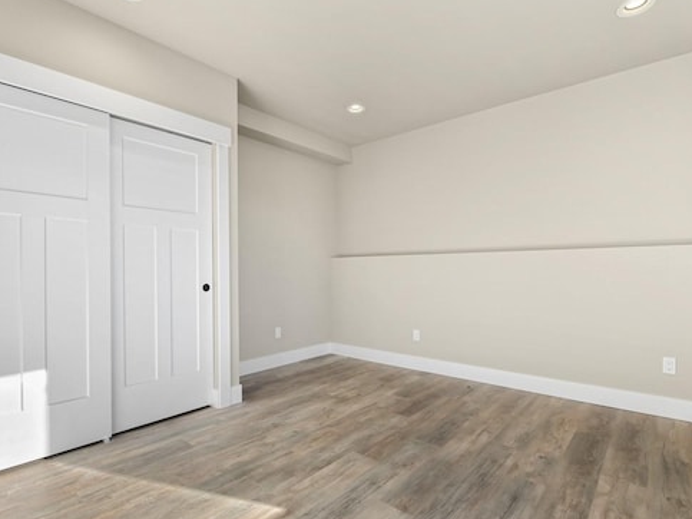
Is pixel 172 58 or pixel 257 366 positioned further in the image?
pixel 257 366

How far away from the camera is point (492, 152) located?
3808 mm

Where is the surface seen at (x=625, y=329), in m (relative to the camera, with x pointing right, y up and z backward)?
(2.24, -0.56, -2.94)

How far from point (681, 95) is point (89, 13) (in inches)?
168

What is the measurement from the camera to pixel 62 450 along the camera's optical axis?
217cm

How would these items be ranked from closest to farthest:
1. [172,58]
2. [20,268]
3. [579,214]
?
1. [20,268]
2. [172,58]
3. [579,214]

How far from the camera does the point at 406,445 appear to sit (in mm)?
2316

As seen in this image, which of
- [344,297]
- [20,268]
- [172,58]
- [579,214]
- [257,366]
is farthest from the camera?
[344,297]

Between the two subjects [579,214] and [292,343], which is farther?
[292,343]

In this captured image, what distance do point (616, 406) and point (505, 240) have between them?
66.3 inches

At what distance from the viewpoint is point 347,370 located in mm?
4065

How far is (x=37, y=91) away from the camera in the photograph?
6.93 feet

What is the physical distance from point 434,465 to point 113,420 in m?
2.11

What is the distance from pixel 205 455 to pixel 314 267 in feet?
9.25

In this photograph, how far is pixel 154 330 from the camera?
2.66 m

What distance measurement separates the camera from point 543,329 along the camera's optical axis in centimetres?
334

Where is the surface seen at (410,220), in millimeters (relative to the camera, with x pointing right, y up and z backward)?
(773, 469, -4422)

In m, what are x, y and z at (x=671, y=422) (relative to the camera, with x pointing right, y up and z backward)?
(2.36, -1.19, -2.66)

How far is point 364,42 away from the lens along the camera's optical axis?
2664mm

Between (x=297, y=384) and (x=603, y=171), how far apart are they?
3.37 metres

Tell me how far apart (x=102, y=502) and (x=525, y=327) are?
338 cm

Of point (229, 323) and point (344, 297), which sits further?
point (344, 297)

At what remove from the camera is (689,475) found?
1961 millimetres
